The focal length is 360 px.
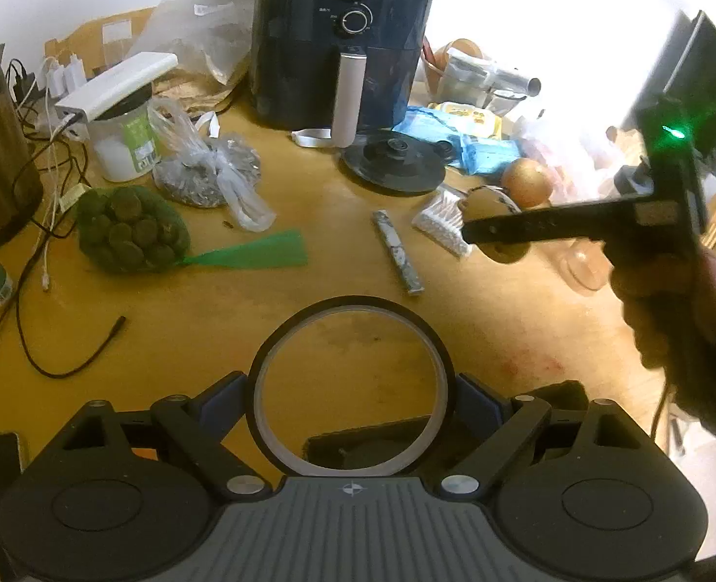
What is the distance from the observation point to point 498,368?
0.317 metres

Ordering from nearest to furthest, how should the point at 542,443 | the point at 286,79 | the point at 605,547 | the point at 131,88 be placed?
the point at 605,547 < the point at 542,443 < the point at 131,88 < the point at 286,79

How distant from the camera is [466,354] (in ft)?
1.044

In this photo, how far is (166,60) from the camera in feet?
1.022

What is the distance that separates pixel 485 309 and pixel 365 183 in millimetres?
205

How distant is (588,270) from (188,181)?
0.480m

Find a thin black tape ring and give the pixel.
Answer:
(352,384)

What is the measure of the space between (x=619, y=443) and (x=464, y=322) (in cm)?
27.1

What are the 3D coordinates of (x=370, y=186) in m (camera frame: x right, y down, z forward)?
(0.015, -0.126, 0.425)

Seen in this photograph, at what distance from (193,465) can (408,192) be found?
15.60 inches

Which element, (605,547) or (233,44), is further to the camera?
(233,44)

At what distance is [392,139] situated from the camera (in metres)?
0.455

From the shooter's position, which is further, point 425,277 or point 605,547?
point 425,277

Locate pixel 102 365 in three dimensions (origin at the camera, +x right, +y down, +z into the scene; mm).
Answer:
(-222, 64, 253)

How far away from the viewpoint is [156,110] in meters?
0.325

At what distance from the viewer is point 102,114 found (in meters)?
0.277

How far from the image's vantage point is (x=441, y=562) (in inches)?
1.59

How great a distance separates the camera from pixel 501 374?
0.314m
